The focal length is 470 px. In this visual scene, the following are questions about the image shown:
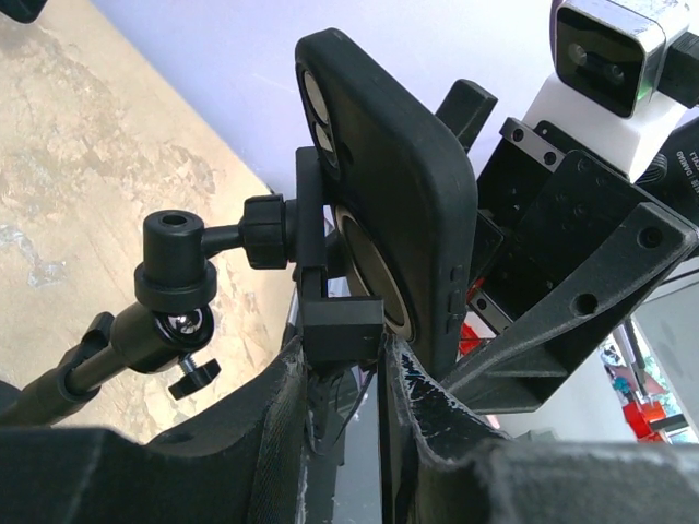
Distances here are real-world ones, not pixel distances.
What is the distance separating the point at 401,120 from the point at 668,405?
312.2cm

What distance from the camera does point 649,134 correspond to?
0.183 meters

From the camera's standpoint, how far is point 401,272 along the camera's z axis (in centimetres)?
14.7

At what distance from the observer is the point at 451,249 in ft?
0.413

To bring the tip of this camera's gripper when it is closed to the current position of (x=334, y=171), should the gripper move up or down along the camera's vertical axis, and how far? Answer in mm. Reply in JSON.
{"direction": "up", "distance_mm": 58}

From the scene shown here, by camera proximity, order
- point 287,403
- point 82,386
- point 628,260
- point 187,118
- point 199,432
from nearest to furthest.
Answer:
point 199,432 < point 287,403 < point 628,260 < point 82,386 < point 187,118

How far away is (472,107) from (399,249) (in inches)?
4.18

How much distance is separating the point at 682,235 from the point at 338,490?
1.577ft

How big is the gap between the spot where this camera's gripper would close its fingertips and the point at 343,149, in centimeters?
6.2

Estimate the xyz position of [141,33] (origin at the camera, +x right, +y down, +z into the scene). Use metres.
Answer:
(-0.281, -0.310, 0.651)

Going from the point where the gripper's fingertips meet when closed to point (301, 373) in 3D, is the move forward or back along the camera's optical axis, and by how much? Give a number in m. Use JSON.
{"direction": "back", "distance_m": 0.028}

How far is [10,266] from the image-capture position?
0.360 metres

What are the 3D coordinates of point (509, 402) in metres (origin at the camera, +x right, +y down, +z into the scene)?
(0.070, 0.061, 0.200)

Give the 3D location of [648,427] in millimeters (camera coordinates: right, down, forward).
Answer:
(1569, 869, 2349)

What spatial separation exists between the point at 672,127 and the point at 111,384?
1.333 feet

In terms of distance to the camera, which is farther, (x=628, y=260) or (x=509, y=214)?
(x=509, y=214)

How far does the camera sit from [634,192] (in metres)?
0.177

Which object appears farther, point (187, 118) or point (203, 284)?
point (187, 118)

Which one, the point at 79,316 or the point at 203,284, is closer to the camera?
the point at 203,284

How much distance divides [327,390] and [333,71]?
1.692ft

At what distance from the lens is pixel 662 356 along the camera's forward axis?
9.023ft

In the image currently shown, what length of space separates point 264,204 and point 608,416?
2.862m

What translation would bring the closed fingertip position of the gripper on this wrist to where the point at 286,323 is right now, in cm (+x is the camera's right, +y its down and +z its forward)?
(-8.1, 5.3, 46.3)

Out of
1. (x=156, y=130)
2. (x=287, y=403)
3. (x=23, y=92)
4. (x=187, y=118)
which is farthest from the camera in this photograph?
(x=187, y=118)

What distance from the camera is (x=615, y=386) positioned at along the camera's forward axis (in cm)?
262.7

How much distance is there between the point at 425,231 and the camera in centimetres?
12.4

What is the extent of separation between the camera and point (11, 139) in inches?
16.15
